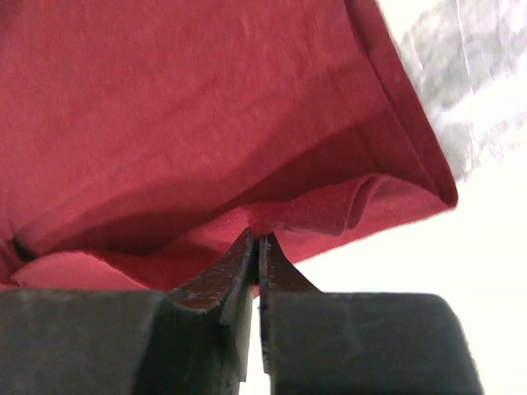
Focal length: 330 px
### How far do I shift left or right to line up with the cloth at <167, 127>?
My estimate is 5.9 cm left.

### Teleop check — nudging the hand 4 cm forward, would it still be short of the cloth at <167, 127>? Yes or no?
Yes

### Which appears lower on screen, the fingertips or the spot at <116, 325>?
The spot at <116, 325> is lower in the picture.

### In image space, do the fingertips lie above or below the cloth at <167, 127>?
The fingertips appear below the cloth at <167, 127> in the image.

